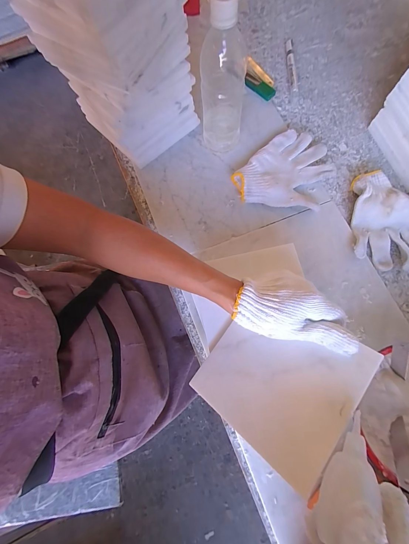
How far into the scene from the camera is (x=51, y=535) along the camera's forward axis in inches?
36.04

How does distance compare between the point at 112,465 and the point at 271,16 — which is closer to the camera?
the point at 112,465

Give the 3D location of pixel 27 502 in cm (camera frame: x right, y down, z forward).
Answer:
(-33.4, 43.6, 44.5)

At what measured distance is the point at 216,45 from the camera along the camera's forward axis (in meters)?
0.294

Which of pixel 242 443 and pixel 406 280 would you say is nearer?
pixel 242 443

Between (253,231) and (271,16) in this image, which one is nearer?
(253,231)

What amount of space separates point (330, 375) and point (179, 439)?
3.293 feet

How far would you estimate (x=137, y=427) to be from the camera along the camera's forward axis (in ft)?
1.244

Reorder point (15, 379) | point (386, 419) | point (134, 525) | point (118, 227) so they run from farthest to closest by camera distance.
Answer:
1. point (134, 525)
2. point (386, 419)
3. point (118, 227)
4. point (15, 379)

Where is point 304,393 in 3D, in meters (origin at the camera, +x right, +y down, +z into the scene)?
(0.107, 0.129, 0.250)

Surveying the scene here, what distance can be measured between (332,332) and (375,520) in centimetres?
13.7

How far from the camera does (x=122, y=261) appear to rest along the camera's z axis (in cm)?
27.6

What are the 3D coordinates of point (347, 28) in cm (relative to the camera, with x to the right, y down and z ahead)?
(32.0, -54.9, 52.8)

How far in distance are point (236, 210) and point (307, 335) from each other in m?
0.245

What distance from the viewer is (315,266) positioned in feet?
1.264

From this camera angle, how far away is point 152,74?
13.21 inches

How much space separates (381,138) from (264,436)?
21.35 inches

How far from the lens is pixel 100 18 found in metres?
0.242

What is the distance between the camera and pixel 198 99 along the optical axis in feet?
1.545

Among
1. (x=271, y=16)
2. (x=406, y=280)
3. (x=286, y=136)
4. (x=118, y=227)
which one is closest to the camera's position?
(x=118, y=227)

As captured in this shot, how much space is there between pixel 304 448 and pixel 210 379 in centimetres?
11.4

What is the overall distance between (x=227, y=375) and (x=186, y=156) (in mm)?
382

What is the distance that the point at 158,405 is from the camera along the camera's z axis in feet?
1.353
